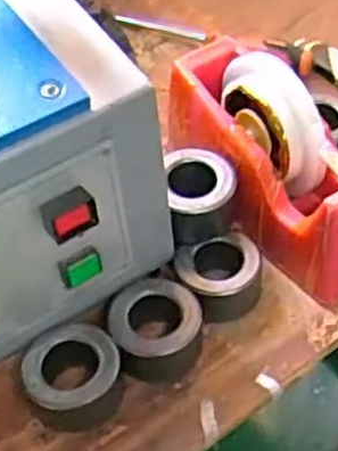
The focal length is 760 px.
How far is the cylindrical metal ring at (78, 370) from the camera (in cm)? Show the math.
Opposite edges: (71, 322), (71, 431)
Physical size ≈ 7.0 cm
Apparent size = 431 - 322 = 109 px
Depth = focal length · physical size / apparent size = 760 · 7.0 / 109 = 48.8 cm
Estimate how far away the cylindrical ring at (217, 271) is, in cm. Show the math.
Opposite edges: (220, 236), (219, 322)
Physical size ≈ 6.1 cm
Apparent size = √((220 - 219)² + (322 - 236)²) = 86 px
Depth = focal length · physical size / apparent size = 760 · 6.1 / 86 = 53.9 cm
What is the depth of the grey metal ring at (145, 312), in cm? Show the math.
Opposite edges: (154, 277), (154, 382)
Physical size ≈ 7.0 cm
Apparent size = 382 - 277 = 105 px
Depth = focal length · physical size / apparent size = 760 · 7.0 / 105 = 50.7 cm
